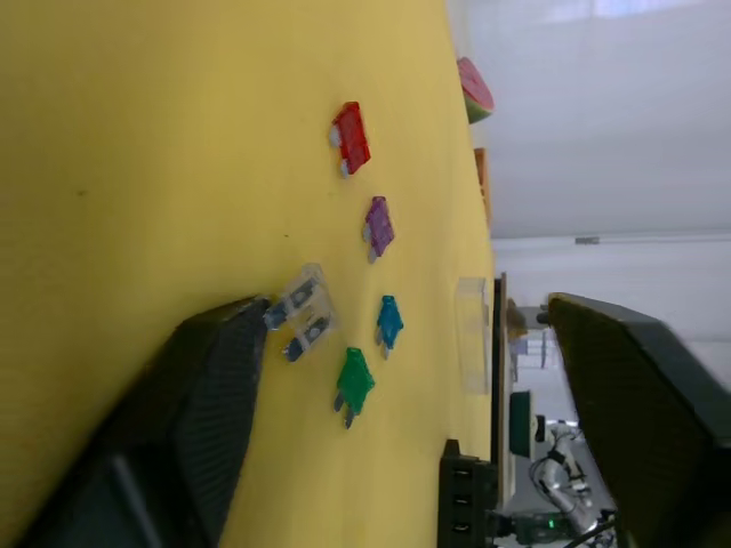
20 cm — is point (481,491) closer than that to the camera? True or false?
Answer:
False
Out of point (199,179) and point (346,152), which one is the farther away?
Answer:
Point (346,152)
how far away is point (186,288) from the camera in this shot
Measure in centimetres.
Answer:
Approximately 7.6 cm
Point (382,417) vs point (225,241), which is nearer the lens?
Answer:
Point (225,241)
Checking: how far is point (315,198) from my camera right now? Measure in centimetres.
Answer:
Approximately 12.2 cm
Find the real distance, not the image one, between point (225,241) and point (186,288). Measure in centimetres.
Answer:
Approximately 1.5 cm
